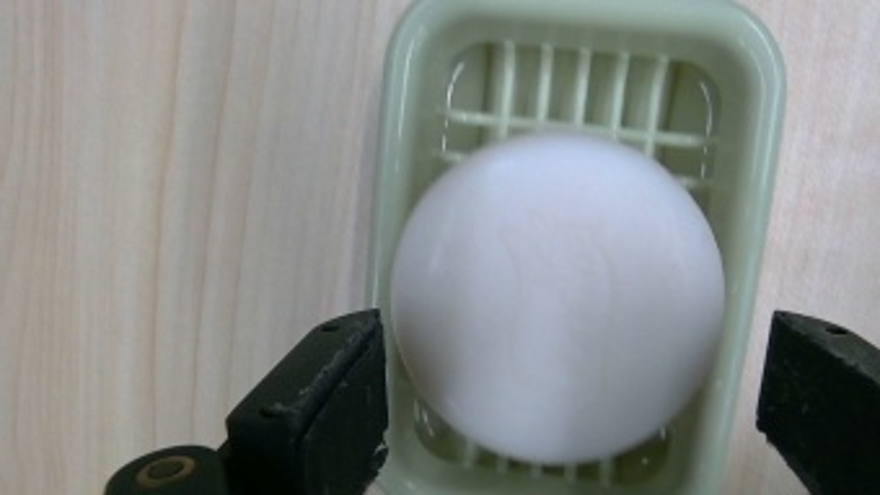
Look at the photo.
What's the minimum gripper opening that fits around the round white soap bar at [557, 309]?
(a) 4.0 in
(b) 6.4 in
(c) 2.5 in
(c) 2.5 in
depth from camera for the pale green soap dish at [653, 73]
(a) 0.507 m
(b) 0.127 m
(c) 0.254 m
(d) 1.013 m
(b) 0.127 m
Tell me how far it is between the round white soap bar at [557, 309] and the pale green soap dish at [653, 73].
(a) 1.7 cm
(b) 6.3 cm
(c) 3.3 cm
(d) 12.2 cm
(b) 6.3 cm
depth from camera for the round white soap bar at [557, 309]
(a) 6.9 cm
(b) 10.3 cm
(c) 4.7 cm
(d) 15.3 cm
(b) 10.3 cm
